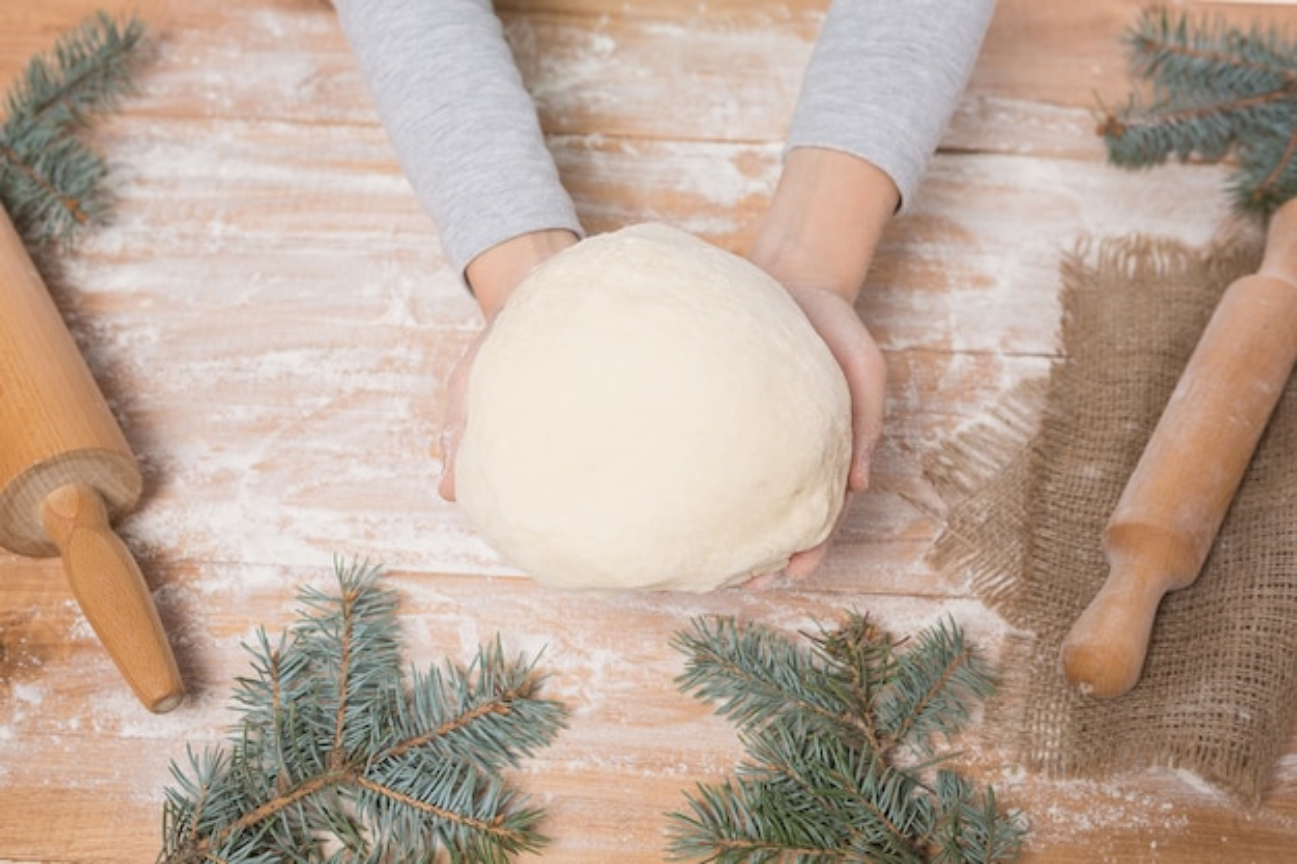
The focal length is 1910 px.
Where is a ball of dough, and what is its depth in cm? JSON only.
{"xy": [651, 419], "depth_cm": 95.0}
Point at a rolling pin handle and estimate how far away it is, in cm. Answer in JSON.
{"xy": [112, 593], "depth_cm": 106.0}
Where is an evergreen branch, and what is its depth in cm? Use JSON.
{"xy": [761, 678], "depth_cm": 106.2}
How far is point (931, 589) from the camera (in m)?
1.126
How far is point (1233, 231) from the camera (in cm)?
125.4
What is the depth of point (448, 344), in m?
1.210
